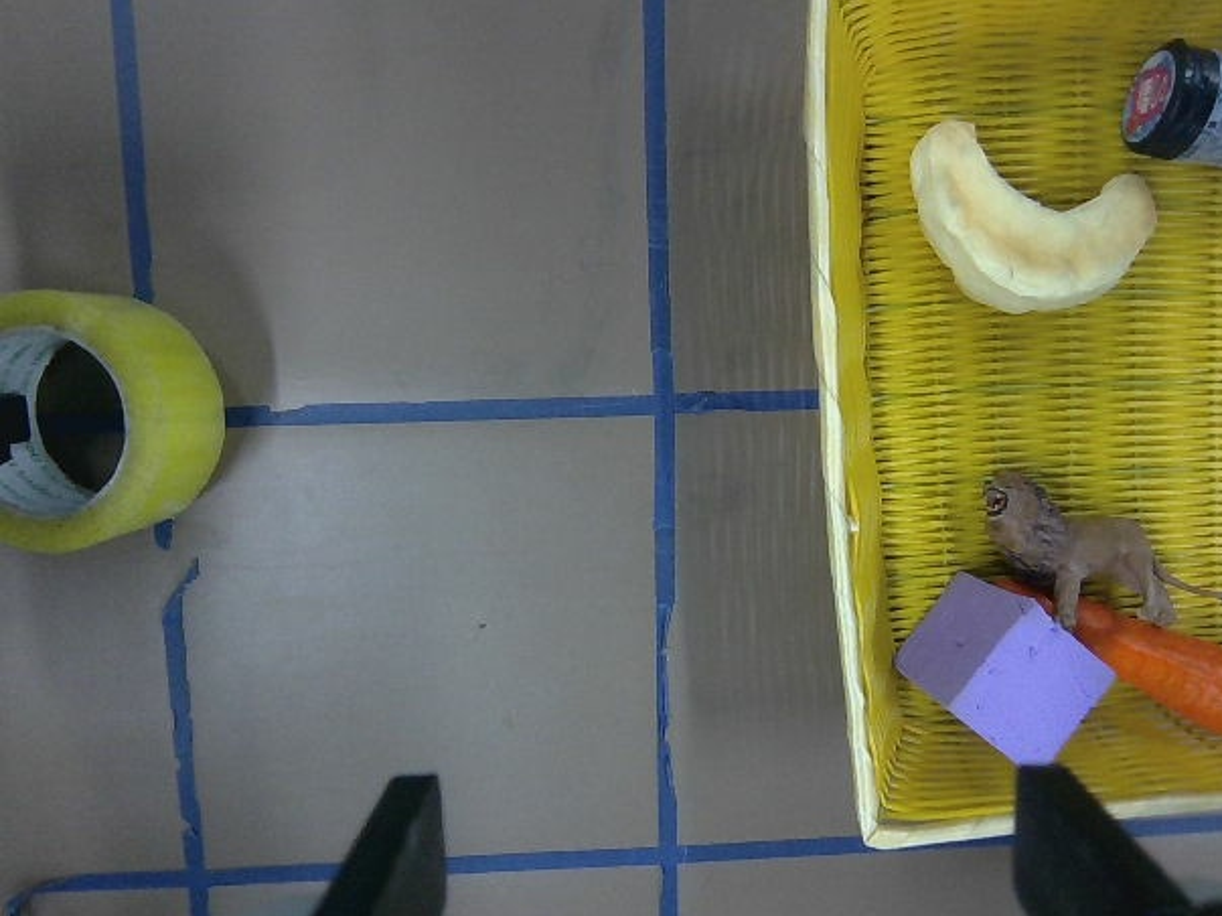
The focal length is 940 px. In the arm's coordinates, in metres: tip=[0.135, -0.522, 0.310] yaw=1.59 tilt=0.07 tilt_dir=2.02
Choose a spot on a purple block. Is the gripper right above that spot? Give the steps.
Purple block: pixel (987, 653)
Spot straight below the gripper: (641, 525)
Error right in the image ≈ 0.145 m
Error up in the image ≈ -0.052 m
Image right, in the arm's axes = (cos(yaw), sin(yaw)) = (cos(1.59), sin(1.59)) = (-0.019, 1.000)
Image up, in the arm's axes = (-sin(yaw), cos(yaw)) = (-1.000, -0.019)
Move = error right × image right + error up × image up = 0.145 × (-0.019, 1.000) + (-0.052) × (-1.000, -0.019) = (0.049, 0.146) m
New position = tip + move = (0.135, -0.522) + (0.049, 0.146) = (0.184, -0.376) m
Length of the move = √(0.049² + 0.146²) = 0.154 m
Lined up (within 0.02 m)? 0.154 ≥ 0.02, so no
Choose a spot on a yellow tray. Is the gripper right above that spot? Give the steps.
Yellow tray: pixel (1141, 400)
Spot straight below the gripper: (641, 525)
Error right in the image ≈ 0.247 m
Error up in the image ≈ 0.054 m
Image right, in the arm's axes = (cos(yaw), sin(yaw)) = (cos(1.59), sin(1.59)) = (-0.019, 1.000)
Image up, in the arm's axes = (-sin(yaw), cos(yaw)) = (-1.000, -0.019)
Move = error right × image right + error up × image up = 0.247 × (-0.019, 1.000) + 0.054 × (-1.000, -0.019) = (-0.059, 0.246) m
New position = tip + move = (0.135, -0.522) + (-0.059, 0.246) = (0.076, -0.276) m
Length of the move = √((-0.059)² + 0.246²) = 0.253 m
Lined up (within 0.02 m)? 0.253 ≥ 0.02, so no
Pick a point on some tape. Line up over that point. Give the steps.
Tape: pixel (106, 353)
Spot straight below the gripper: (641, 525)
Error right in the image ≈ -0.216 m
Error up in the image ≈ 0.087 m
Image right, in the arm's axes = (cos(yaw), sin(yaw)) = (cos(1.59), sin(1.59)) = (-0.019, 1.000)
Image up, in the arm's axes = (-sin(yaw), cos(yaw)) = (-1.000, -0.019)
Move = error right × image right + error up × image up = -0.216 × (-0.019, 1.000) + 0.087 × (-1.000, -0.019) = (-0.083, -0.218) m
New position = tip + move = (0.135, -0.522) + (-0.083, -0.218) = (0.052, -0.740) m
Length of the move = √((-0.083)² + (-0.218)²) = 0.233 m
Lined up before the move (within 0.02 m)? 0.233 ≥ 0.02, so no
